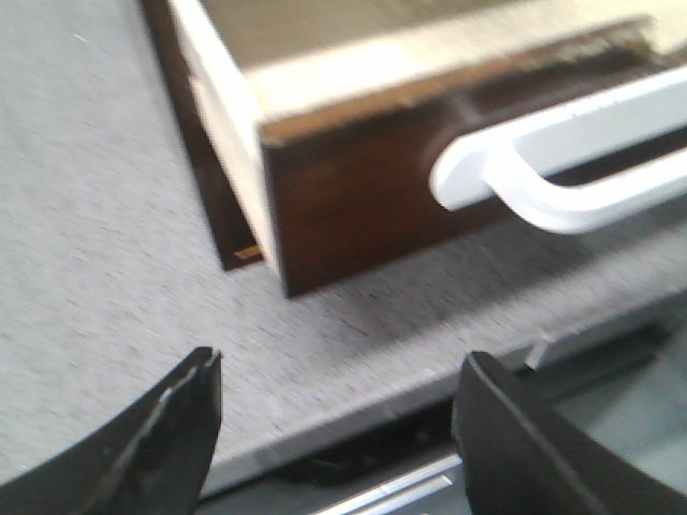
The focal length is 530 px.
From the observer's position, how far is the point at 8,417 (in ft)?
0.938

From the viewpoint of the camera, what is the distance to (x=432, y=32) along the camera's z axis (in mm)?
313

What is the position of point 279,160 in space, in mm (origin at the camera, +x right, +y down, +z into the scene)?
(-18, -21, 148)

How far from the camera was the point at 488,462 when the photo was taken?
0.097 m

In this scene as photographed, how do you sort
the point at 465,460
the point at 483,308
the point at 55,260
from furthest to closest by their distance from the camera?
the point at 55,260 → the point at 483,308 → the point at 465,460

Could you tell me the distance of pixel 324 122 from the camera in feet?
0.480

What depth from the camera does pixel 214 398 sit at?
10.3 centimetres

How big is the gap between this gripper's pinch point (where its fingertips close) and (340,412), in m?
0.183

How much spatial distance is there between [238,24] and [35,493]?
29.0cm

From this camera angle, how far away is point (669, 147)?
21.8 cm

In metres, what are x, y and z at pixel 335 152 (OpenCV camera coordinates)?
(-0.003, -0.024, 0.154)

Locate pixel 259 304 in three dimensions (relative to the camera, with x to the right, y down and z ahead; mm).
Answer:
(-53, 43, 330)

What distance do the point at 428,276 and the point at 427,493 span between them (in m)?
0.127

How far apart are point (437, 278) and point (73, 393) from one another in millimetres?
223

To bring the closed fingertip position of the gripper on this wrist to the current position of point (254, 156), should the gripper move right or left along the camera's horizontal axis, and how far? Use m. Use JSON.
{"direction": "left", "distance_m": 0.026}

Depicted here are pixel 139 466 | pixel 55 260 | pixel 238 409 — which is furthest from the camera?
pixel 55 260

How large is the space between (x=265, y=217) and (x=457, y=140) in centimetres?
6.7

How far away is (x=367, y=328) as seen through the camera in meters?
0.319

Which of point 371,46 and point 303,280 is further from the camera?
point 371,46

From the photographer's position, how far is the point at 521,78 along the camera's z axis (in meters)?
0.163

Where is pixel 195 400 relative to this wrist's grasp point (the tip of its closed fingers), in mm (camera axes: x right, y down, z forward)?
(-25, -5, -24)

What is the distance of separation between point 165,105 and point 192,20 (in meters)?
0.269

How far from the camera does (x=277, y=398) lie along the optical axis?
11.52 inches

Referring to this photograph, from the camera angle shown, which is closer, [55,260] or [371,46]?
[371,46]

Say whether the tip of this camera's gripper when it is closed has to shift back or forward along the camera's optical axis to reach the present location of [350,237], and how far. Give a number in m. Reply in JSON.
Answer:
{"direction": "forward", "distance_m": 0.069}

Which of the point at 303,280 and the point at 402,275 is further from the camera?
the point at 402,275

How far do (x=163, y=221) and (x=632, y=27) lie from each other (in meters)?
0.304
